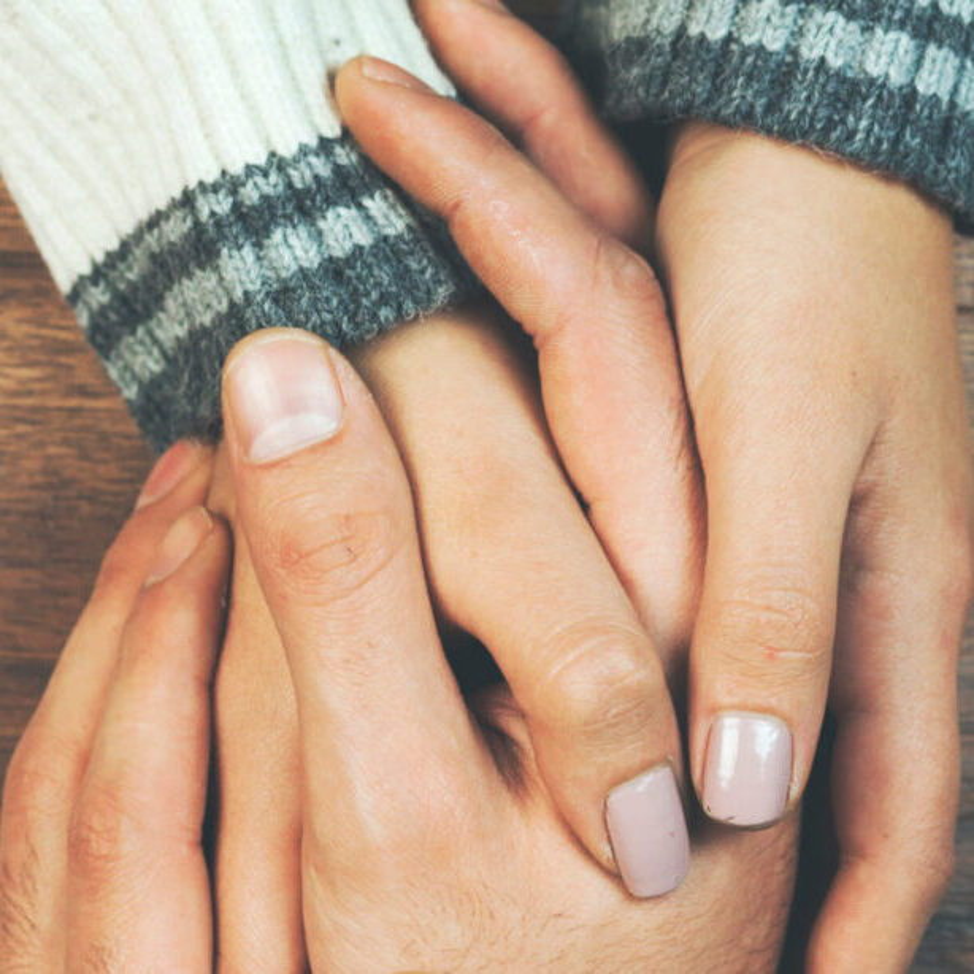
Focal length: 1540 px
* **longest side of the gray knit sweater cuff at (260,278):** 80 millimeters
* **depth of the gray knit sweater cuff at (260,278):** 335 millimeters
